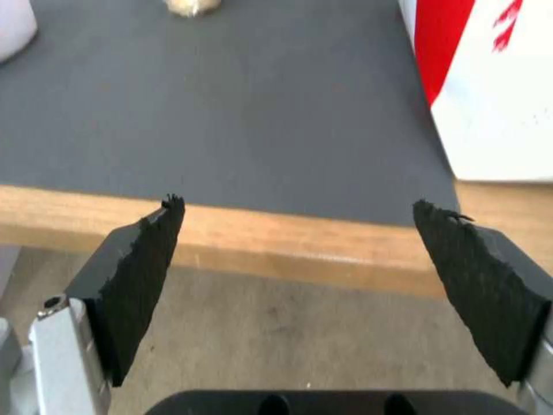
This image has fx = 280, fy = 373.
(1) Has the point at (442, 172) got more than 12 centimeters of space between it and the camera?
Solution: Yes
(2) Find the depth of the point at (76, 27). Measure in centimetres.
Solution: 38.4
(3) Work out how far the point at (328, 142) is from the camera's viewpoint. Measure in centimetres.
Solution: 22.0
(4) Need depth of the point at (375, 357) from the camera. Measure in centimetres.
Solution: 75.7
